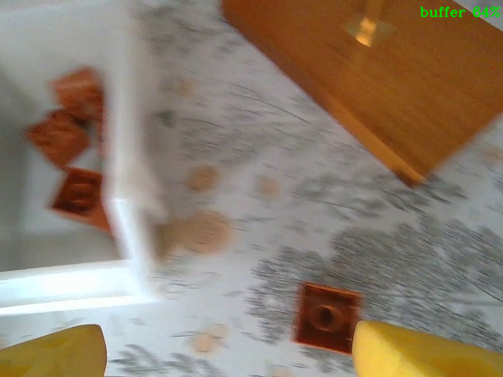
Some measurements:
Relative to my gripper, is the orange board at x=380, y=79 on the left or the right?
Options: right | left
right
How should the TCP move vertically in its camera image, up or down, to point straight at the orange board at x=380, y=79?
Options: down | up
up
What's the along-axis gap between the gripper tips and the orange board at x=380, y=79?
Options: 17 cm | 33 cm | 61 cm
17 cm
